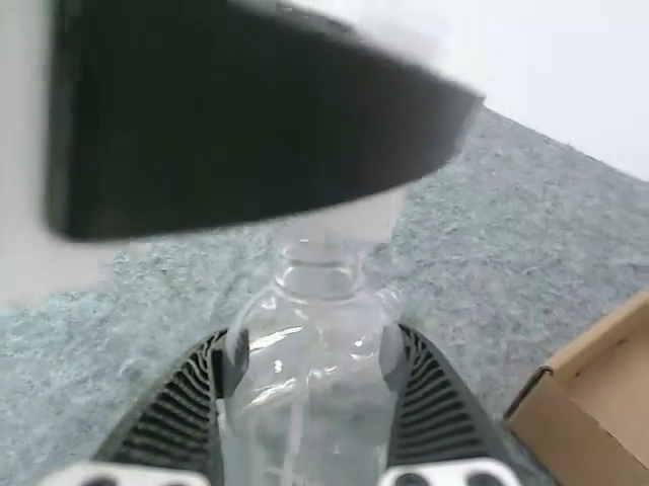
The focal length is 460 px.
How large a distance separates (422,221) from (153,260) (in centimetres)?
17.0

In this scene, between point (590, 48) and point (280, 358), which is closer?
point (280, 358)

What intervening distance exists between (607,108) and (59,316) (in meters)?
0.438

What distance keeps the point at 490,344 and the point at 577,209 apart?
0.495ft

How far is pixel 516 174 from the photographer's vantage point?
1.173 ft

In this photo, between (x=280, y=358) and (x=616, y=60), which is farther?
(x=616, y=60)

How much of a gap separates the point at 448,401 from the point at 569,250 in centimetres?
25.2

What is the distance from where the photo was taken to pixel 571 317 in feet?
0.871

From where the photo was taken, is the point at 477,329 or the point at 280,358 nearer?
the point at 280,358

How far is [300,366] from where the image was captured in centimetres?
13.8

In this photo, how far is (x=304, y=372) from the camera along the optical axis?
13.9 cm

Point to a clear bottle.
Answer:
[309,406]

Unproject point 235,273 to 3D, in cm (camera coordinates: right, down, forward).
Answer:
(-5.5, 1.7, 25.9)

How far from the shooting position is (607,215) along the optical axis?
333mm

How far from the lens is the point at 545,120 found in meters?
0.434

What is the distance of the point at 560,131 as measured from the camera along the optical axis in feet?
1.403

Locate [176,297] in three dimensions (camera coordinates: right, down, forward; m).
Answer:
(-0.084, 0.029, 0.246)

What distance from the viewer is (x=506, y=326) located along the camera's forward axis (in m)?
0.257
